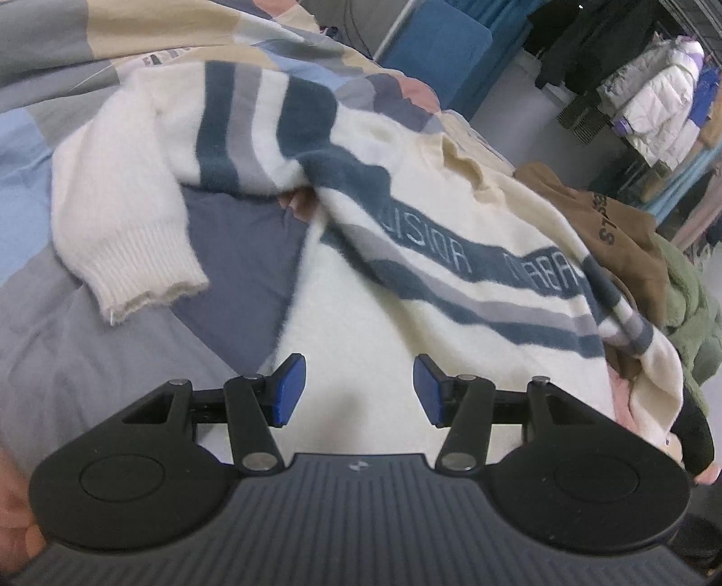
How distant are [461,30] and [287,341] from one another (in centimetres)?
154.5

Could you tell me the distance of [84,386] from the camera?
124mm

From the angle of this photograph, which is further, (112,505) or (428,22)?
(428,22)

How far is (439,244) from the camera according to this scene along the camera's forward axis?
36.9 centimetres

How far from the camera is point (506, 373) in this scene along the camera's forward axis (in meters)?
0.232

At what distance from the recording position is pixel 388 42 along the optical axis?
124.9 cm

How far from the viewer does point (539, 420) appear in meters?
0.071

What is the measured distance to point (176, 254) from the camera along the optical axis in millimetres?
184

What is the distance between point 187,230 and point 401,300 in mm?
165

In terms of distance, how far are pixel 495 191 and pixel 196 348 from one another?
52.4 cm

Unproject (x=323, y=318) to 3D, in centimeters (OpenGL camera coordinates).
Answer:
(-2.4, -2.4, -22.1)

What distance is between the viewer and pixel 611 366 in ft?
1.470

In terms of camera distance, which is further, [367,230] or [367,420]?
[367,230]

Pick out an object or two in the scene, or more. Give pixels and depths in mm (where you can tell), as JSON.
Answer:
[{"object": "sweater", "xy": [406, 253]}, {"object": "bed", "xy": [90, 343], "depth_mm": 139}]

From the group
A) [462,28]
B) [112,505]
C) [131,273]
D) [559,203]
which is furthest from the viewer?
[462,28]

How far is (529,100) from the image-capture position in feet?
6.080

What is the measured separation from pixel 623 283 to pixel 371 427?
0.618m

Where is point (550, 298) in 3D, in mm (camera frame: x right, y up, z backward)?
(234, -20, -366)
